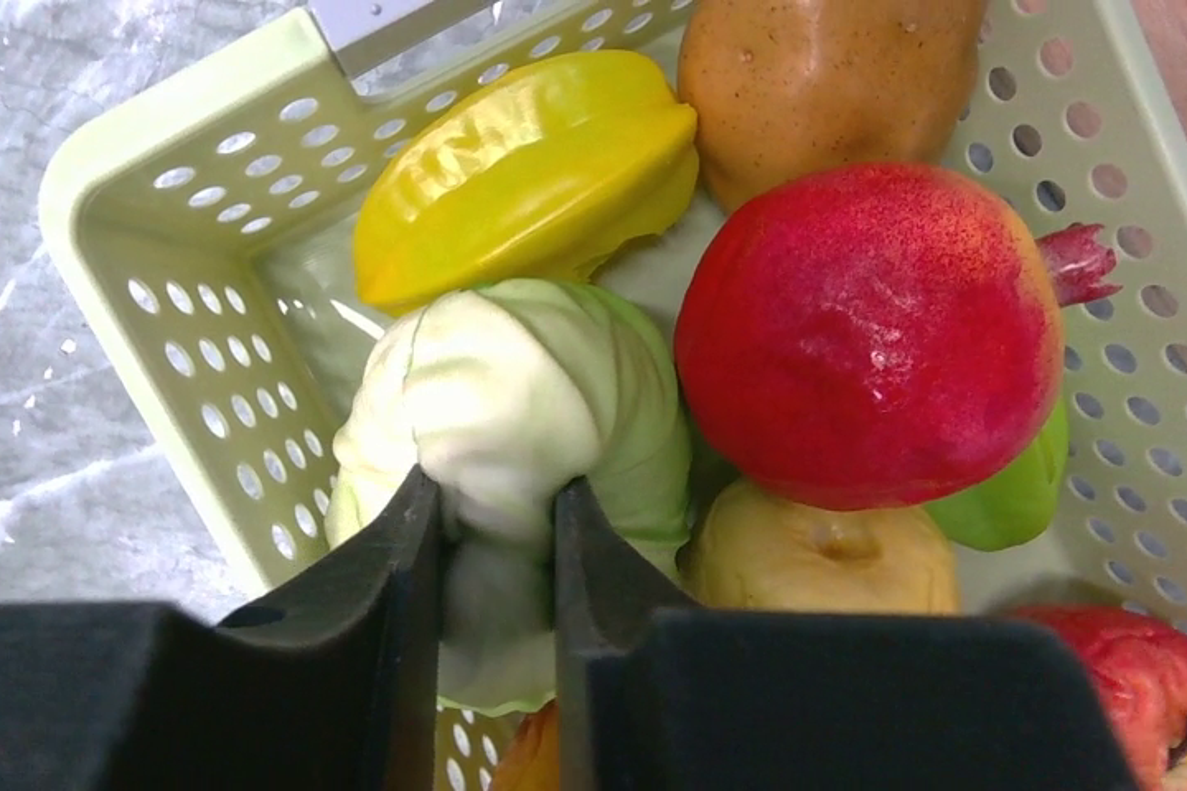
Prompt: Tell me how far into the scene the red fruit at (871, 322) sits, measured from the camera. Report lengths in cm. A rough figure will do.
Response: Somewhere near 12 centimetres.

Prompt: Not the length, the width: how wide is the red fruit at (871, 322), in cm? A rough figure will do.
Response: It's about 7 centimetres across.

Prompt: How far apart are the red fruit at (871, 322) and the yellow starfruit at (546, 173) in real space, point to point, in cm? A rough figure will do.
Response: They're about 8 centimetres apart.

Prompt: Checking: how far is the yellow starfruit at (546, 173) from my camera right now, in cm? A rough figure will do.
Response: About 17 centimetres.

